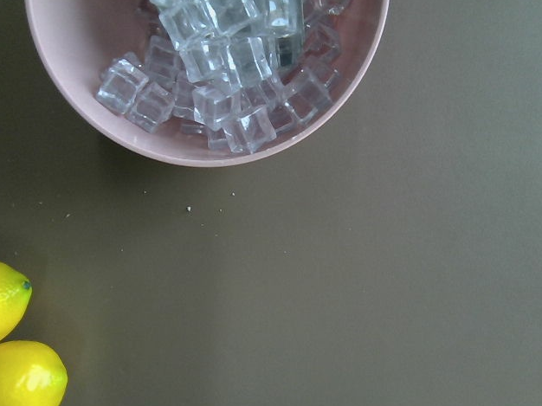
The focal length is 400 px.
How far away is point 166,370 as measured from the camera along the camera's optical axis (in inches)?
13.10

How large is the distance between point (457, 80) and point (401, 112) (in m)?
0.050

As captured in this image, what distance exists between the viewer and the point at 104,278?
1.078 feet

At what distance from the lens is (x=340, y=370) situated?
1.079ft

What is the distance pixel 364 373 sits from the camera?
32.9cm

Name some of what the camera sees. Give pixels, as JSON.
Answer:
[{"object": "pink bowl", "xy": [208, 155]}]

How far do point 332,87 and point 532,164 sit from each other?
7.40 inches

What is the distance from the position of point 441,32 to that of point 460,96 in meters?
0.051

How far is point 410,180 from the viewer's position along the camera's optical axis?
0.317m

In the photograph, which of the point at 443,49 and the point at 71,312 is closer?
the point at 443,49

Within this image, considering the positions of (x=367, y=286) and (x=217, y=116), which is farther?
(x=367, y=286)

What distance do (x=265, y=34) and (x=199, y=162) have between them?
3.24 inches

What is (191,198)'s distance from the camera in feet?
1.059

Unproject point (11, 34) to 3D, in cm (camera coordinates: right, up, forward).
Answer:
(-20.8, 13.6, 31.8)

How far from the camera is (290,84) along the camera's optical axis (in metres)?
0.245

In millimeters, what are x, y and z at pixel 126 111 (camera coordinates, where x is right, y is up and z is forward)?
(-92, 59, 256)

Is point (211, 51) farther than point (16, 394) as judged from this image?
No

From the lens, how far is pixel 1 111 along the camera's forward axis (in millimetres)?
322
